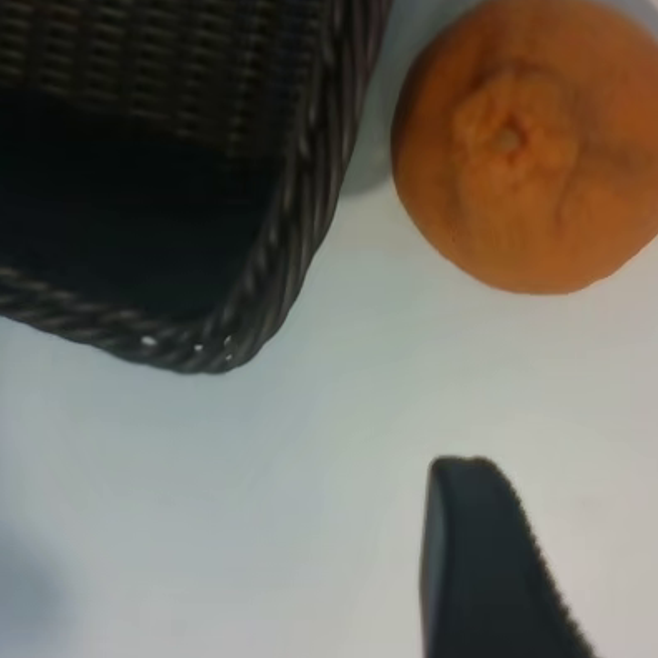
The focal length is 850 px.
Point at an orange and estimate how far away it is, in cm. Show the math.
Location: (545, 128)
Endpoints: (439, 37), (646, 244)
Span in pixels = sqrt((646 - 439)^2 + (244 - 37)^2) = 293 px
Real span ≈ 9.4 cm
Depth = focal length * real span / span in pixels = 850 * 9.4 / 293 = 27.3 cm
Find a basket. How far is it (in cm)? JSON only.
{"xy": [62, 100], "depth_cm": 37.8}
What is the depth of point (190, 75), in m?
0.356
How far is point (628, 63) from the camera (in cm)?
26.7
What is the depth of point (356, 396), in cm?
34.7
